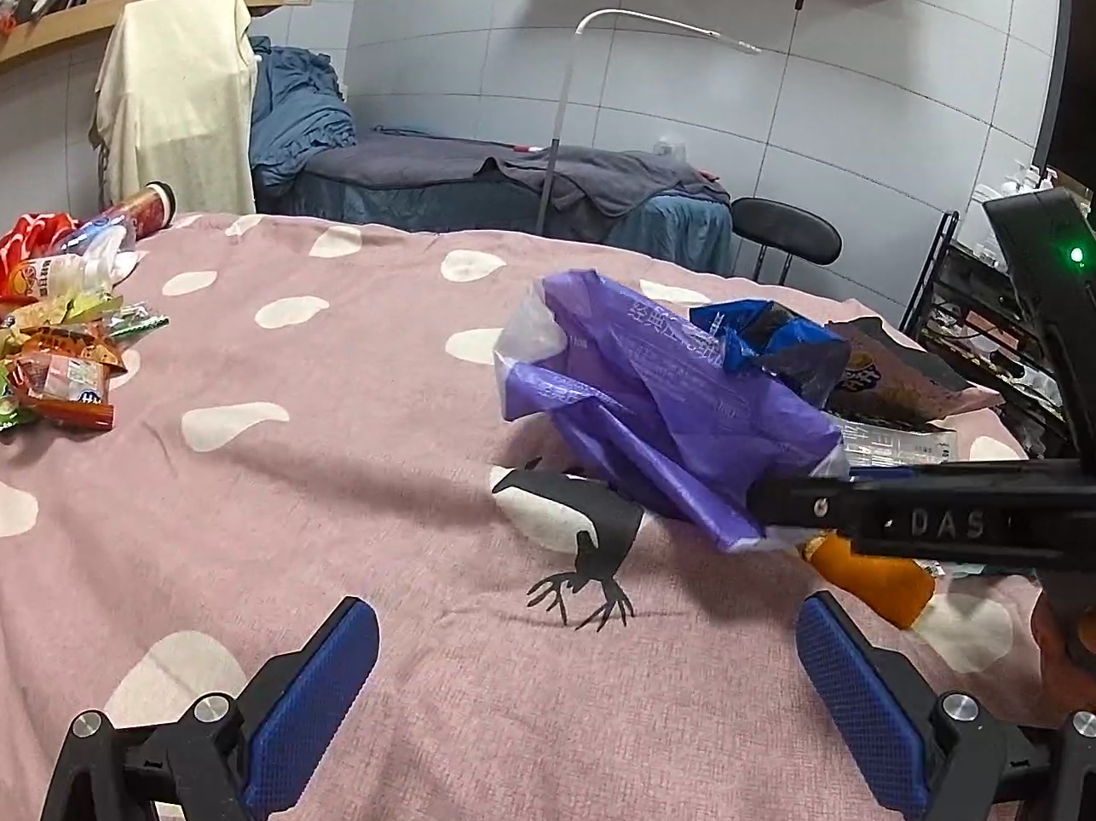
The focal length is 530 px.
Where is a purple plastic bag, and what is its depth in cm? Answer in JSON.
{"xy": [636, 388], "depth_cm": 21.4}
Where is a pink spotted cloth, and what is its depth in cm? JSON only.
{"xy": [545, 803], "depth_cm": 11.8}
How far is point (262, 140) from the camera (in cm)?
130.4
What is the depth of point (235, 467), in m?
0.215
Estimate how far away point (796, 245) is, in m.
1.224
